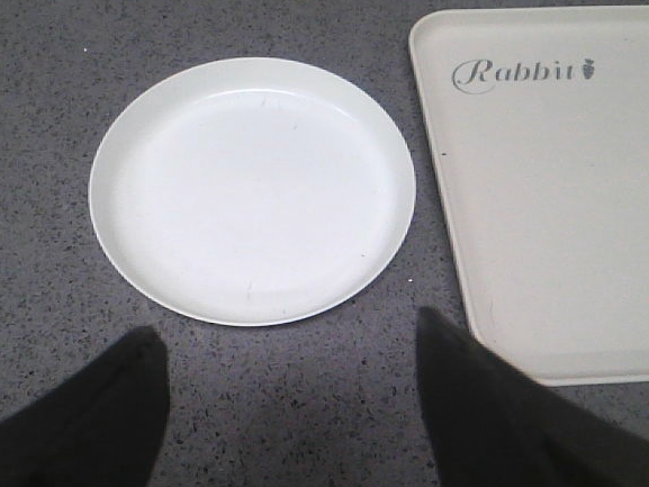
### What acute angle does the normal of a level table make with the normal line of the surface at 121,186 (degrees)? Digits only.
35

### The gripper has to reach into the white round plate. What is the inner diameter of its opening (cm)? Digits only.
17.5

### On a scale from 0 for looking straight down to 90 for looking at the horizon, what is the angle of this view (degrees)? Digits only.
29

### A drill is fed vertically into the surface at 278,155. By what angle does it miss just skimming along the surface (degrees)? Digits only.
88

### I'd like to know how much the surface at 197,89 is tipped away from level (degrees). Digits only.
39

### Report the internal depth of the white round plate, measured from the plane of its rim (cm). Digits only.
1.7

